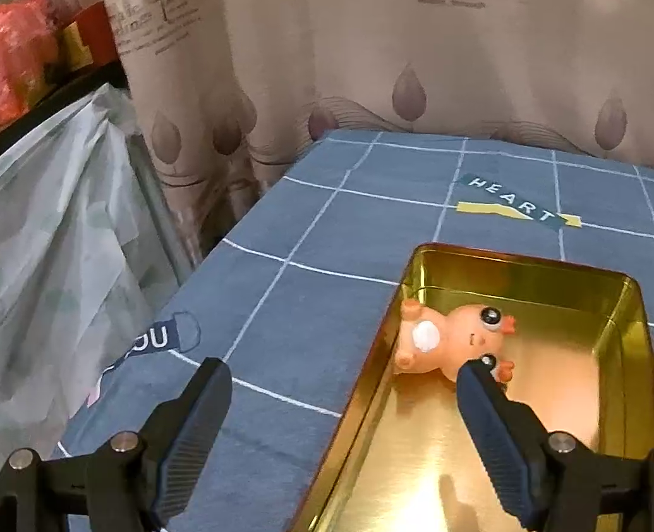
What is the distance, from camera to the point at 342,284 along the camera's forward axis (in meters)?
0.331

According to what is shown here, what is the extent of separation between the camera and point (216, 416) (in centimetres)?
9.7

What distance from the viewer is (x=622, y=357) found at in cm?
21.2

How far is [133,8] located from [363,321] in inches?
19.81

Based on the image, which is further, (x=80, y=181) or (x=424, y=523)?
(x=80, y=181)

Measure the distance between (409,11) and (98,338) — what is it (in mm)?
714

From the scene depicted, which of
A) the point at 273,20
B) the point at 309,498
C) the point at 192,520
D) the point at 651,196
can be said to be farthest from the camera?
the point at 273,20

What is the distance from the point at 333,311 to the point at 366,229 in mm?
107

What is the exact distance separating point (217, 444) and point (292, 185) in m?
0.307

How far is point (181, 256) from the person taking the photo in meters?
0.784

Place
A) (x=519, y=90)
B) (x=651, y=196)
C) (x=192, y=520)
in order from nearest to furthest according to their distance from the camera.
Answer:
(x=192, y=520) → (x=651, y=196) → (x=519, y=90)

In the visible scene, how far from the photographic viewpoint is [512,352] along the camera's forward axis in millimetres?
250

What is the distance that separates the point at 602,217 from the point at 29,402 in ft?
2.970

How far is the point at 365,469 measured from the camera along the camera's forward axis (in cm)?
20.7

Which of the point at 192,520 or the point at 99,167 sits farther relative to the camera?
the point at 99,167

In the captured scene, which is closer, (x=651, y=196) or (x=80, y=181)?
(x=651, y=196)

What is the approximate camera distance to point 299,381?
0.267 metres

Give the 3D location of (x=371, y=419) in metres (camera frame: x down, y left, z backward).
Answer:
(0.094, -0.027, -0.224)

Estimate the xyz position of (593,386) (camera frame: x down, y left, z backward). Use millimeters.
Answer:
(85, -184, -214)

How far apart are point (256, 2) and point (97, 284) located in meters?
0.523

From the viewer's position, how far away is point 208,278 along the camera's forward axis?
350 millimetres

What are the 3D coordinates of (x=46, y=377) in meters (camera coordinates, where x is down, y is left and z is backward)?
(0.208, 0.517, -0.554)

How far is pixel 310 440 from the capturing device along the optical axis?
0.232 metres
